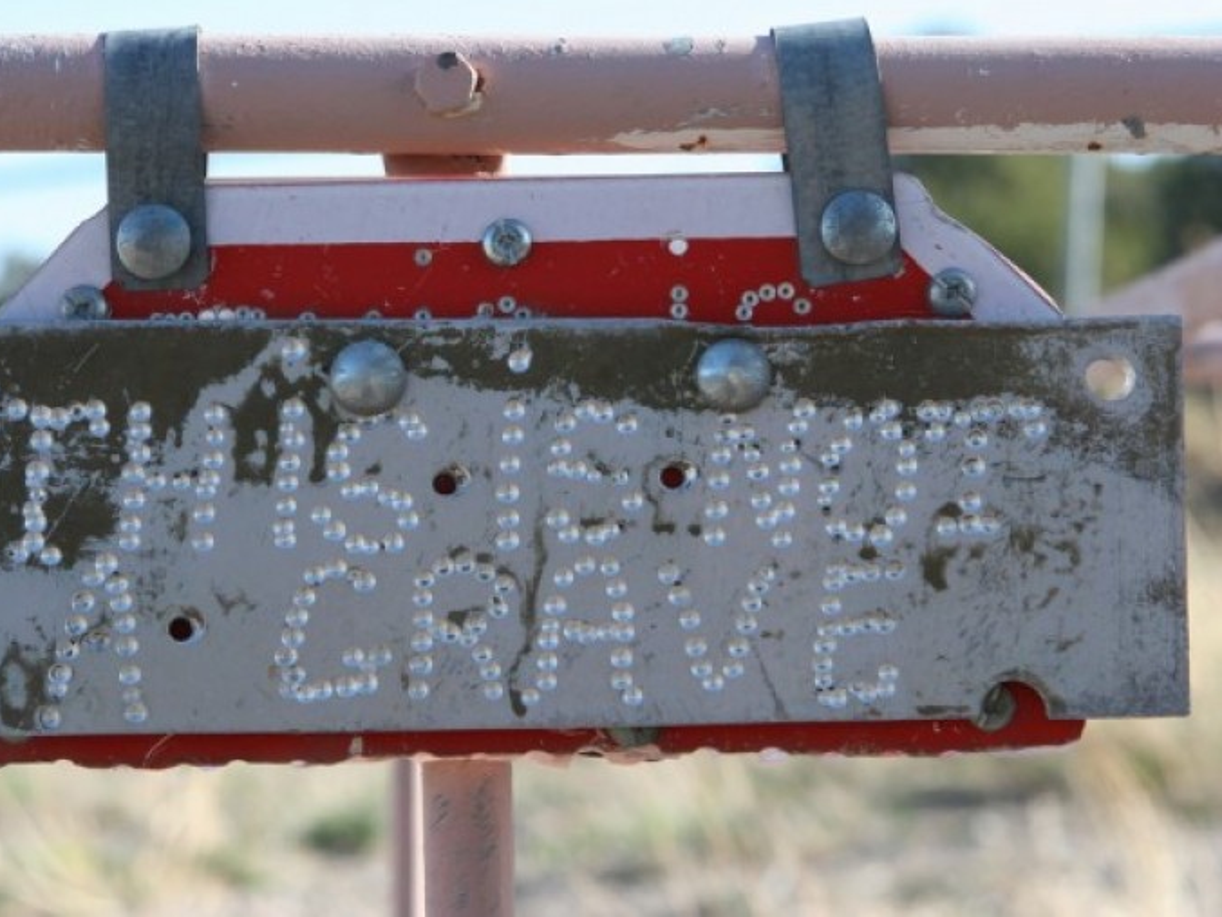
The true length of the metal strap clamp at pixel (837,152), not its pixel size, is 6.6 centimetres.
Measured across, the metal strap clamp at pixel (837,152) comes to 2.6 centimetres.
